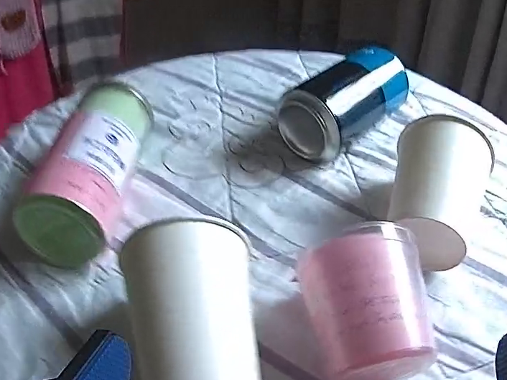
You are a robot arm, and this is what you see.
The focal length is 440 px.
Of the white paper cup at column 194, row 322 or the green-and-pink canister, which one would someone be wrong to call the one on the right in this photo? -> The green-and-pink canister.
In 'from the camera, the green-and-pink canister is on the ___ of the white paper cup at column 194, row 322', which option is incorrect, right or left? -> Right.
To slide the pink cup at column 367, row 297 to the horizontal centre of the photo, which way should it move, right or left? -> Left.
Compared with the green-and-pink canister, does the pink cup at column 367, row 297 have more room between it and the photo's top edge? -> Yes.
